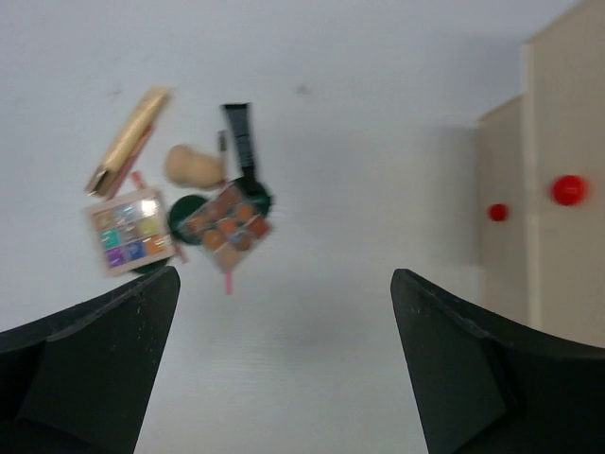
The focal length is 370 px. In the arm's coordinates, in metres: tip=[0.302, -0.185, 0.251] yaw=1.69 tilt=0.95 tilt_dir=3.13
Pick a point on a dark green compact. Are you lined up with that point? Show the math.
Dark green compact: pixel (189, 210)
Going straight down, the gripper lands at: (254, 262)
Gap right in the picture ~ -0.065 m
Gap up in the picture ~ 0.052 m
Picture right, in the arm's axes = (cos(yaw), sin(yaw)) = (cos(1.69), sin(1.69)) = (-0.119, 0.993)
Picture up, in the arm's axes = (-sin(yaw), cos(yaw)) = (-0.993, -0.119)
Move = gap right * picture right + gap up * picture up = -0.065 * (-0.119, 0.993) + 0.052 * (-0.993, -0.119) = (-0.044, -0.071) m
New position = tip + move = (0.302, -0.185) + (-0.044, -0.071) = (0.258, -0.256) m
Length of the move = sqrt((-0.044)**2 + (-0.071)**2) = 0.084 m
Lined up (within 0.02 m)? 0.084 >= 0.02, so no
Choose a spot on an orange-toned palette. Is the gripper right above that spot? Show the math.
Orange-toned palette: pixel (227, 225)
Going straight down, the gripper lands at: (254, 262)
Gap right in the picture ~ -0.028 m
Gap up in the picture ~ 0.037 m
Picture right, in the arm's axes = (cos(yaw), sin(yaw)) = (cos(1.69), sin(1.69)) = (-0.119, 0.993)
Picture up, in the arm's axes = (-sin(yaw), cos(yaw)) = (-0.993, -0.119)
Move = gap right * picture right + gap up * picture up = -0.028 * (-0.119, 0.993) + 0.037 * (-0.993, -0.119) = (-0.033, -0.032) m
New position = tip + move = (0.302, -0.185) + (-0.033, -0.032) = (0.269, -0.217) m
Length of the move = sqrt((-0.033)**2 + (-0.032)**2) = 0.046 m
Lined up (within 0.02 m)? 0.046 >= 0.02, so no
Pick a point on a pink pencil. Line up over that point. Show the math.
Pink pencil: pixel (227, 280)
Going straight down, the gripper lands at: (254, 262)
Gap right in the picture ~ -0.027 m
Gap up in the picture ~ -0.018 m
Picture right, in the arm's axes = (cos(yaw), sin(yaw)) = (cos(1.69), sin(1.69)) = (-0.119, 0.993)
Picture up, in the arm's axes = (-sin(yaw), cos(yaw)) = (-0.993, -0.119)
Move = gap right * picture right + gap up * picture up = -0.027 * (-0.119, 0.993) + (-0.018) * (-0.993, -0.119) = (0.021, -0.025) m
New position = tip + move = (0.302, -0.185) + (0.021, -0.025) = (0.323, -0.210) m
Length of the move = sqrt(0.021**2 + (-0.025)**2) = 0.033 m
Lined up to begin with (within 0.02 m)? 0.033 >= 0.02, so no
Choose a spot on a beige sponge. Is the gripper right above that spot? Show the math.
Beige sponge: pixel (194, 165)
Going straight down, the gripper lands at: (254, 262)
Gap right in the picture ~ -0.059 m
Gap up in the picture ~ 0.093 m
Picture right, in the arm's axes = (cos(yaw), sin(yaw)) = (cos(1.69), sin(1.69)) = (-0.119, 0.993)
Picture up, in the arm's axes = (-sin(yaw), cos(yaw)) = (-0.993, -0.119)
Move = gap right * picture right + gap up * picture up = -0.059 * (-0.119, 0.993) + 0.093 * (-0.993, -0.119) = (-0.085, -0.070) m
New position = tip + move = (0.302, -0.185) + (-0.085, -0.070) = (0.217, -0.255) m
Length of the move = sqrt((-0.085)**2 + (-0.070)**2) = 0.110 m
Lined up (within 0.02 m)? 0.110 >= 0.02, so no
